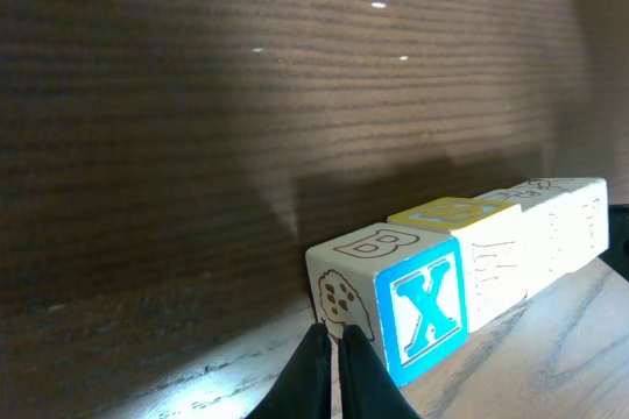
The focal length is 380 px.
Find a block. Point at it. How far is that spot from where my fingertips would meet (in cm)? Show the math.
Where the fingertips would meet: at (333, 344), depth ≈ 9.5 cm
Block: at (384, 271), depth ≈ 8.5 cm
Forward = object depth - fingertip depth = 8.5 - 9.5 = -1.0 cm
Right of the fingertips ≈ 1.2 cm
Down from the fingertips ≈ -2.0 cm
Distance = √(forward² + right² + down²) = √((-1.0)² + 1.2² + (-2.0)²) = 2.5 cm
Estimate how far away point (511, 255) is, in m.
0.111
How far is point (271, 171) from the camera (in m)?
0.102
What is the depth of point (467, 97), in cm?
14.3
